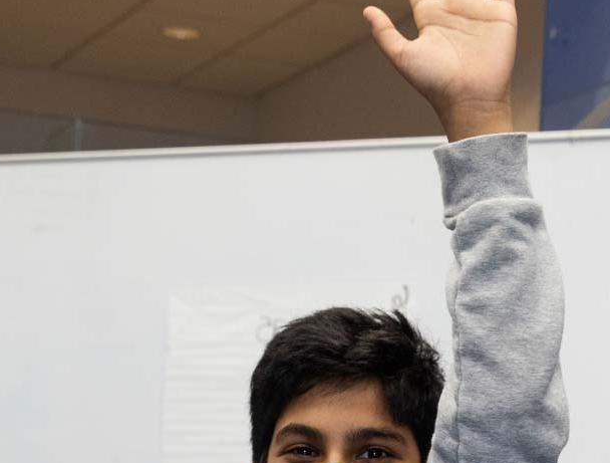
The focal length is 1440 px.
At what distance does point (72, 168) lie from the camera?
7.95 feet

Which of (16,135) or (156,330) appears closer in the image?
(156,330)

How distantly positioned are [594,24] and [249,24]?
3.53 m

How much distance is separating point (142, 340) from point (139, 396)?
0.29ft

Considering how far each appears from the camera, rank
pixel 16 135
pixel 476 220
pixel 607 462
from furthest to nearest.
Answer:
pixel 16 135 > pixel 607 462 > pixel 476 220

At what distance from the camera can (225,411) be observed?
7.50 feet

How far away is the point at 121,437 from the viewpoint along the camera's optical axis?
2.33 meters

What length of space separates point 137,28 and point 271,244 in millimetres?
4268

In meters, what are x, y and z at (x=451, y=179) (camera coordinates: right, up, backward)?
(0.10, 0.04, -1.00)

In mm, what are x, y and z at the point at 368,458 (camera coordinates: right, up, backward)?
(51, -182, -1147)

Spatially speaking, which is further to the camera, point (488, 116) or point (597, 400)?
point (597, 400)

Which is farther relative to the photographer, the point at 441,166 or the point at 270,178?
the point at 270,178

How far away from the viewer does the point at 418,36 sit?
1.06m

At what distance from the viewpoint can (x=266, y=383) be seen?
120 cm

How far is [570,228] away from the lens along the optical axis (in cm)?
209

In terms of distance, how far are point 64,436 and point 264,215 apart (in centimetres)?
49

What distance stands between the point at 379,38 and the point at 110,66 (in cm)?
619

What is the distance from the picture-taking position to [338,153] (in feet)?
7.45

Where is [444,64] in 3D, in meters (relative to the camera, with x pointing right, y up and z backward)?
(0.10, 0.12, -1.02)

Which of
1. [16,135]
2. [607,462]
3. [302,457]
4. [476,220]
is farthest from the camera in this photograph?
[16,135]

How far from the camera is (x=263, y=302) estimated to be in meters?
2.28

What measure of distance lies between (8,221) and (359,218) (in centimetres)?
63

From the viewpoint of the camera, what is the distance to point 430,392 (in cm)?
117
